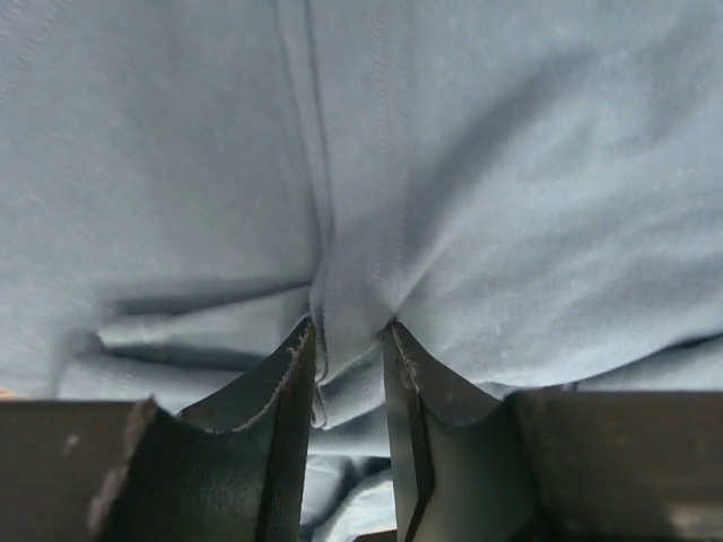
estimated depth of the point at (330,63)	0.111 m.
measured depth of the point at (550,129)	0.119 m.
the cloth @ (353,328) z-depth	0.137 m.
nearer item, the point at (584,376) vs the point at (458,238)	The point at (458,238).
